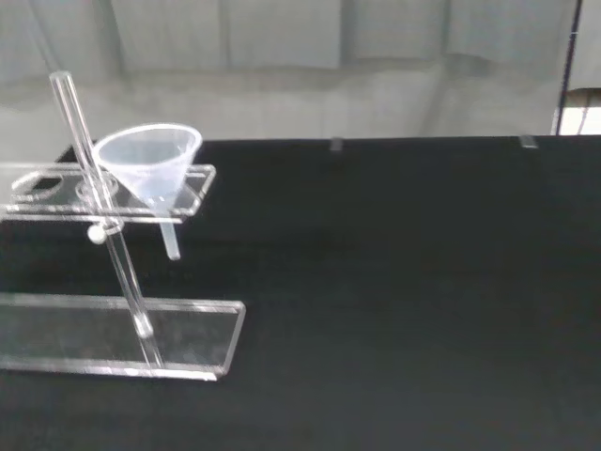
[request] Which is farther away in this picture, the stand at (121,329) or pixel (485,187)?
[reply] pixel (485,187)
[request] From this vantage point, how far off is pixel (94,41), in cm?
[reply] about 104.1 centimetres
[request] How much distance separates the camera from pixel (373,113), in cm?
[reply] about 110.2 centimetres
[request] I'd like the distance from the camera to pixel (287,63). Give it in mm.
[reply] about 1049 millimetres
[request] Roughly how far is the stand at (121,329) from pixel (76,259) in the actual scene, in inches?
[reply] about 6.3 inches
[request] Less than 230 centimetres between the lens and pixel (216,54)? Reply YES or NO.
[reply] YES
